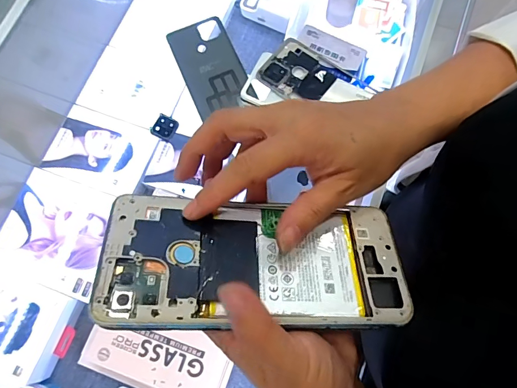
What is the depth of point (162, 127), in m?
0.45
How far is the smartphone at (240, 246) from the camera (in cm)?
20.9
